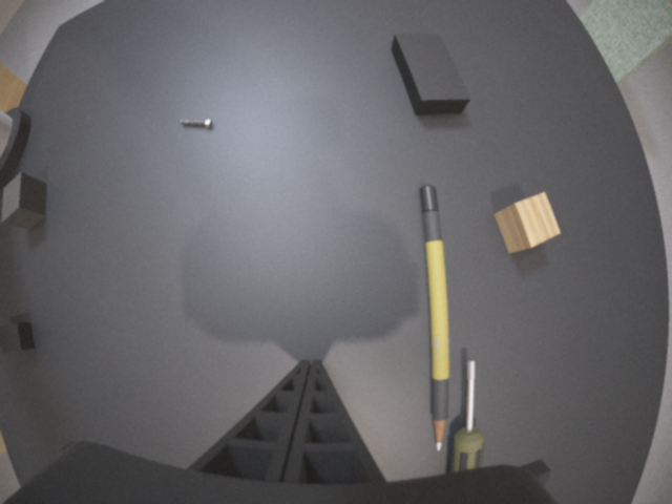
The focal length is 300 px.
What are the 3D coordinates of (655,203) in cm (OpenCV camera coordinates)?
(30.6, -4.7, 16.6)

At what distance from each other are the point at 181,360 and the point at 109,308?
6.2 cm

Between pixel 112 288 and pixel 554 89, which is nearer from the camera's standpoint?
pixel 112 288

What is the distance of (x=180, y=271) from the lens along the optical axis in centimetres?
15.4

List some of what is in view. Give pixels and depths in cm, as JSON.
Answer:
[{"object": "screwdriver", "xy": [467, 436], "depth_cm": 12.9}, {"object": "pen", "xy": [437, 309], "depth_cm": 14.5}, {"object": "block", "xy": [527, 223], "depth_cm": 13.5}, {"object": "bolt", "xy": [197, 123], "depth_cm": 16.3}]

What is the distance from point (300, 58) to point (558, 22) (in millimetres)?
293

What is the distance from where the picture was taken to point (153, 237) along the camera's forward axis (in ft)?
0.514

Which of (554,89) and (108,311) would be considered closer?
(108,311)

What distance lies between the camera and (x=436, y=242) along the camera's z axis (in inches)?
5.85

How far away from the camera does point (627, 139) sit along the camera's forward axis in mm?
174

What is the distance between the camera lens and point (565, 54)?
185mm

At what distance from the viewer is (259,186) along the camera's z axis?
0.161 metres

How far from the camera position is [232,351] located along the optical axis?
149 mm

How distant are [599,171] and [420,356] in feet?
0.669

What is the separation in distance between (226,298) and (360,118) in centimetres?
13.0

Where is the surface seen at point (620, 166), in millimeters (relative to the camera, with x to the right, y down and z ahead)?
(247, -74, 169)

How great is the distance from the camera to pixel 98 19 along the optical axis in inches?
7.52
